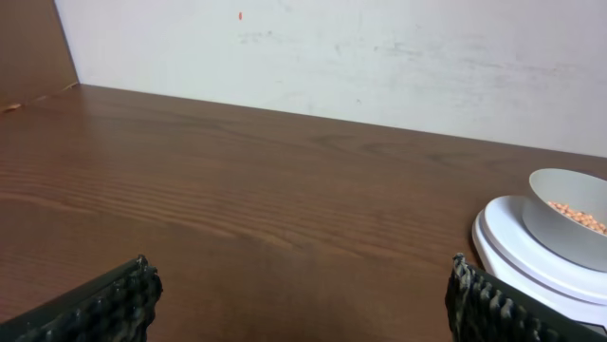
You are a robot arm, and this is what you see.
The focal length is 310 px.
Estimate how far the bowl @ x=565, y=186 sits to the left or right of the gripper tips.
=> 29.4 centimeters to the right
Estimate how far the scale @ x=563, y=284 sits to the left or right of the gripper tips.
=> 23.2 centimeters to the right
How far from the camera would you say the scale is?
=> about 27.3 centimeters
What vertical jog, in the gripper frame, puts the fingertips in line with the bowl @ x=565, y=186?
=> 9.5 centimeters down
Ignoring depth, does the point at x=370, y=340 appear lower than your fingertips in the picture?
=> yes
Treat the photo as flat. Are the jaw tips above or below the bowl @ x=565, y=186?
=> below
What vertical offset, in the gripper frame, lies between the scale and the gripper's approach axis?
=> 13.9 centimeters down
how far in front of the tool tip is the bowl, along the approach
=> about 23.1 centimeters
